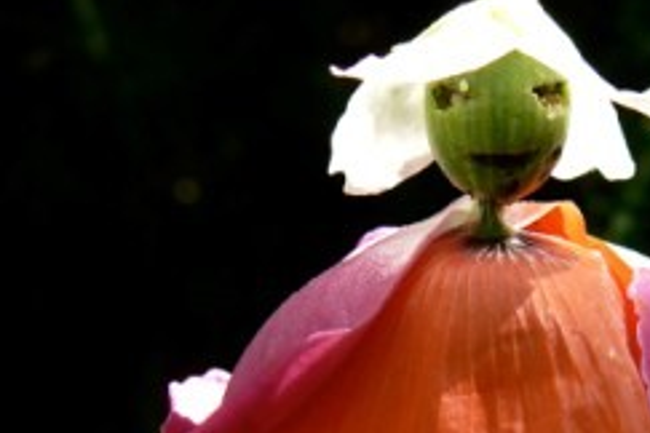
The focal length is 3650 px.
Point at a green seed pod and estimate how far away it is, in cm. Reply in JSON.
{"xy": [498, 126], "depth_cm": 31.6}
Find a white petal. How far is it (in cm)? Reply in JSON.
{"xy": [381, 137], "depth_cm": 33.0}
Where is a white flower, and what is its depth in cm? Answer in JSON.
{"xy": [472, 46], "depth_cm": 31.2}
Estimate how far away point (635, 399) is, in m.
0.311
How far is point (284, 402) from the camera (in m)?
0.317
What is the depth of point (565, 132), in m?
0.320
